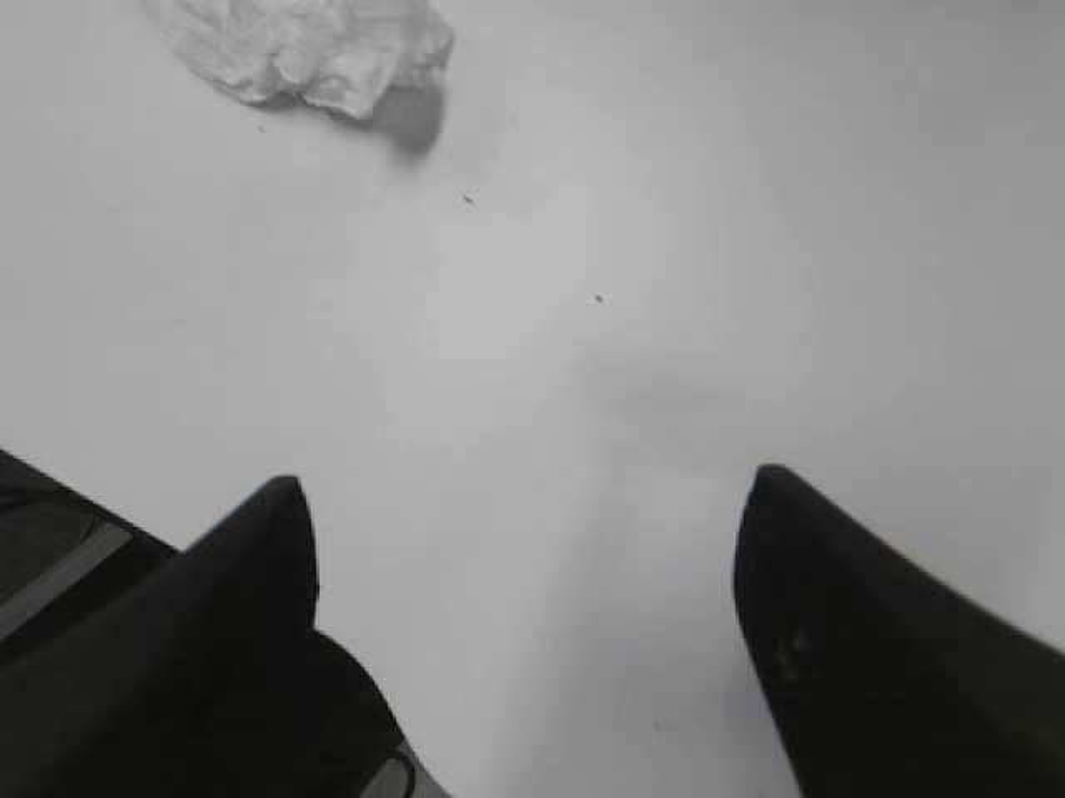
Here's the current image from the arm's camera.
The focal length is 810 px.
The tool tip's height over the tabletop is 128mm.
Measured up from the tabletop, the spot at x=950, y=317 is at 0mm.
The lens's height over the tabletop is 248mm.
